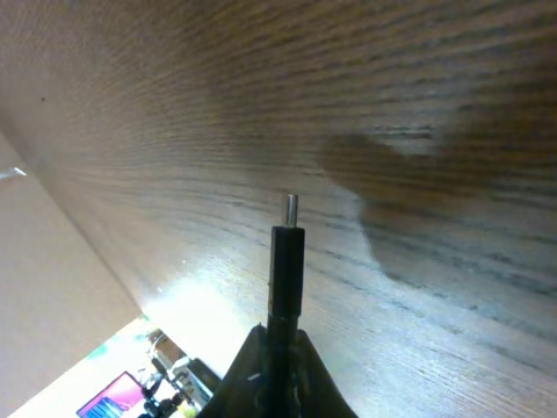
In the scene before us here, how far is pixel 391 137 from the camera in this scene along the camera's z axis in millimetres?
65

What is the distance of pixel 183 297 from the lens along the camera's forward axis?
320 millimetres

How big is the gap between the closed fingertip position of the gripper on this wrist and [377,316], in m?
0.028

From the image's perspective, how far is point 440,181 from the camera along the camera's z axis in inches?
2.49

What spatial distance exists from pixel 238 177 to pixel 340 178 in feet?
0.143

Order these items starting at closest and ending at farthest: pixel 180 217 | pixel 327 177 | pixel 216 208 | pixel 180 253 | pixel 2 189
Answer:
pixel 327 177, pixel 216 208, pixel 180 217, pixel 180 253, pixel 2 189

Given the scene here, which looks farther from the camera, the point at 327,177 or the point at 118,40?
the point at 118,40

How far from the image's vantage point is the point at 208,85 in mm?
98

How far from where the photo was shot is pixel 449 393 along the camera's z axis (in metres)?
0.101

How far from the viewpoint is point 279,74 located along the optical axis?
0.251 ft

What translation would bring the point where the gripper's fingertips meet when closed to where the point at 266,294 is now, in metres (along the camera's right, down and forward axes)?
(-0.006, 0.002, 0.067)

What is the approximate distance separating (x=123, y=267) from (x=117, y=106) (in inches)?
17.05

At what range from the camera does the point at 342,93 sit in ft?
0.222

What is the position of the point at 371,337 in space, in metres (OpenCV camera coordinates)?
(0.029, 0.039, 0.115)

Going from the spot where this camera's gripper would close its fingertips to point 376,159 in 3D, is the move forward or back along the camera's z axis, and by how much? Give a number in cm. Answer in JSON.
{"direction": "back", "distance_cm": 2.4}

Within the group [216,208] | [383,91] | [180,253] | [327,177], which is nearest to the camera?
[383,91]

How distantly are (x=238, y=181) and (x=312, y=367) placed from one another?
6.3 centimetres

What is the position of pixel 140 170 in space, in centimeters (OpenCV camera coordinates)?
(-6.8, -1.9, 18.8)

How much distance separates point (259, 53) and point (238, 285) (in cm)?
12.9

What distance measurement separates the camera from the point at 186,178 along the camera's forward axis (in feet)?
0.491

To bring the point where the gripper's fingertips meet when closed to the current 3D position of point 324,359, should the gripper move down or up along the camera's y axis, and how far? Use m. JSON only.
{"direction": "down", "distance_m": 0.028}

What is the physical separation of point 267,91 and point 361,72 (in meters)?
0.026

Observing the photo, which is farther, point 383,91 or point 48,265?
point 48,265

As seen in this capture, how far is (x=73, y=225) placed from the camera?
76.0 cm

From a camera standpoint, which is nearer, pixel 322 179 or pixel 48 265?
pixel 322 179

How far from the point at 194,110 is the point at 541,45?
0.294 ft

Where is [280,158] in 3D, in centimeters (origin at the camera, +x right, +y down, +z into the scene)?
(0.0, -1.3, 9.4)
